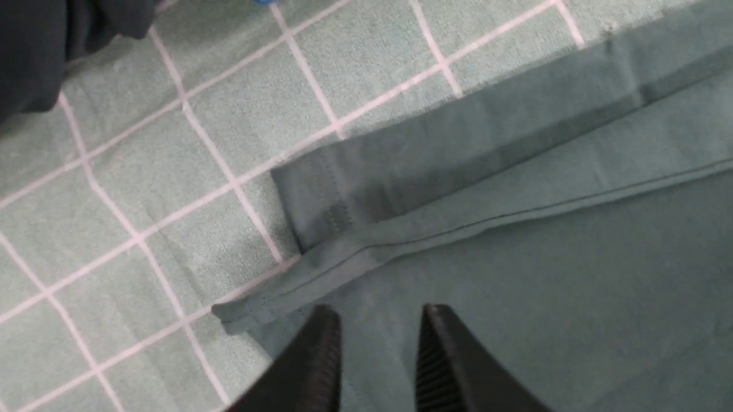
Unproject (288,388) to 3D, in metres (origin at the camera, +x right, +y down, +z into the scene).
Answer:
(-0.012, 0.027, 0.080)

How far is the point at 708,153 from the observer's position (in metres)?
0.193

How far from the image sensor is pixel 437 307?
0.374 ft

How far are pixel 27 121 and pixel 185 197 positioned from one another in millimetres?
74

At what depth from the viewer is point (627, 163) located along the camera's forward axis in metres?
0.191

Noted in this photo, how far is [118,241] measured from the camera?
8.57 inches

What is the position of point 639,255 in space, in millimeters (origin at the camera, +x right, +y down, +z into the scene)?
(103, 16, 198)

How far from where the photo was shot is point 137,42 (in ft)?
0.687

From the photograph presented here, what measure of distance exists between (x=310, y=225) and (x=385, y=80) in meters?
0.065

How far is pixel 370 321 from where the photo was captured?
21.1 cm

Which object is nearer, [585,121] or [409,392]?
[585,121]

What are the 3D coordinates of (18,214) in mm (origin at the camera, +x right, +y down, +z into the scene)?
(-149, 1, 220)

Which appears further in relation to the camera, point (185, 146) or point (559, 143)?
point (185, 146)

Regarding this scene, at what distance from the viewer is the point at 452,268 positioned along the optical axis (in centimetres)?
20.1

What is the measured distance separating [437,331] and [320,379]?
2.7cm

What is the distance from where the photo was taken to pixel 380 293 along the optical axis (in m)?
0.209

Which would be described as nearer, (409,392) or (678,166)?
(678,166)

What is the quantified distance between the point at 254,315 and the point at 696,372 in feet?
0.576

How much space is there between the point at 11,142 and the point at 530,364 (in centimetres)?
23.3

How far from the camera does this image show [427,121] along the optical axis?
0.649ft

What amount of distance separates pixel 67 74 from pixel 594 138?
0.209m
